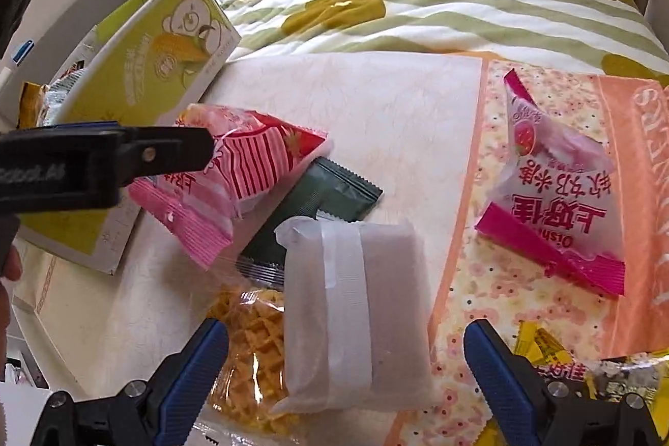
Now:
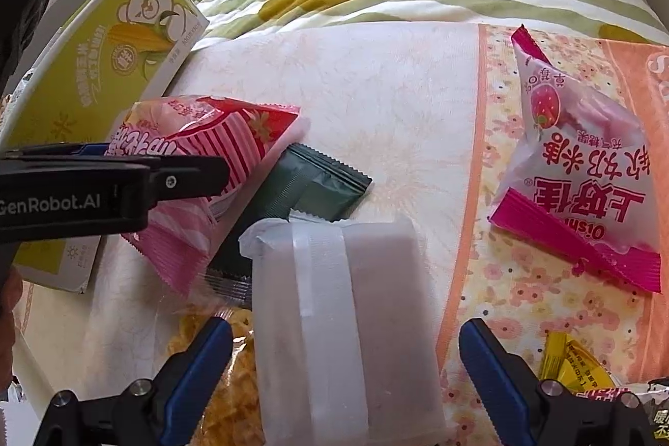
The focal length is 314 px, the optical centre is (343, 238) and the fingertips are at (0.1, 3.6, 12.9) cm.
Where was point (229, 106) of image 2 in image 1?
[270, 121]
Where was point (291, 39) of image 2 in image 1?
[318, 63]
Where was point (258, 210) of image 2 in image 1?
[289, 210]
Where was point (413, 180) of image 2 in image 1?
[417, 192]
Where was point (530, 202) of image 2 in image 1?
[509, 215]
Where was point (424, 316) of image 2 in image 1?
[419, 302]
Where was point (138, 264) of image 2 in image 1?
[170, 249]
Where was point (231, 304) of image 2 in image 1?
[260, 285]
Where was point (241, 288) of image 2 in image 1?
[270, 273]
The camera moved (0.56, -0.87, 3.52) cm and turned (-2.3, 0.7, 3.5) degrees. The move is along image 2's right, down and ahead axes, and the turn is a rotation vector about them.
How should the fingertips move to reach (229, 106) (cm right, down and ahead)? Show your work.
Match in image 1: (270, 121)
Lens distortion: too large to triangulate
Estimated depth ≈ 14.0 cm
Right of the camera ≈ -5.7 cm
Down from the camera ≈ -6.6 cm
From the fingertips = (right, down, depth) - fingertips = (-5.7, -6.6, 14.0) - (0.1, 3.6, 12.9) = (-5.8, -10.2, 1.1) cm
Would closing now pinch that exact spot? no
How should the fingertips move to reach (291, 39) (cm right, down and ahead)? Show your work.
Match in image 1: (318, 63)
Lens distortion: too large to triangulate
Estimated depth ≈ 21.6 cm
Right of the camera ≈ -4.3 cm
Down from the camera ≈ -16.2 cm
From the fingertips = (right, down, depth) - fingertips = (-4.3, -16.2, 21.6) - (0.1, 3.6, 12.9) = (-4.4, -19.8, 8.7) cm
Would closing now pinch that exact spot? no
